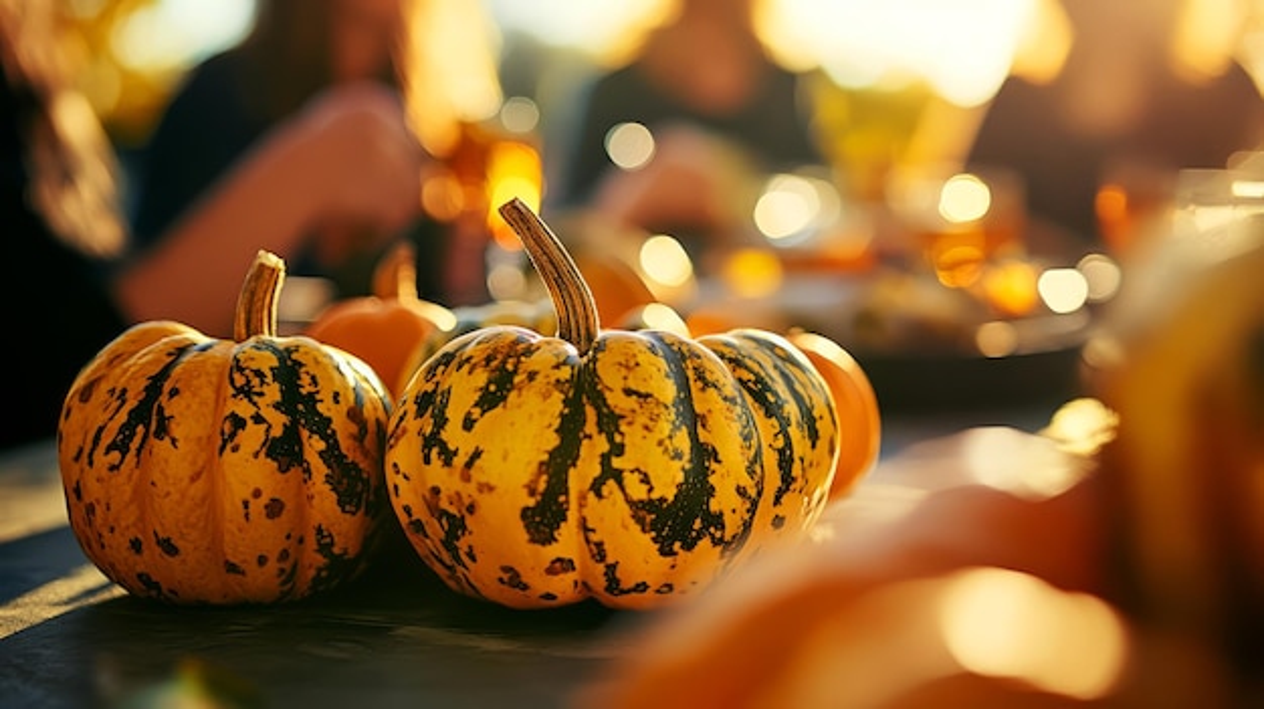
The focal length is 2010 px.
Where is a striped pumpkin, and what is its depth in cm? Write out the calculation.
Position in the image: (604, 451)
Edges: (386, 463), (838, 439)
Size in pixels = sqrt((838 - 386)^2 + (463 - 439)^2) = 453 px
True size ≈ 12.9 cm
Distance = focal length * true size / size in pixels = 2010 * 12.9 / 453 = 57.2 cm
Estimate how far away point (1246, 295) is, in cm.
42.0
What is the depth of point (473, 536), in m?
0.567
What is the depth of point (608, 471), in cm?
56.5
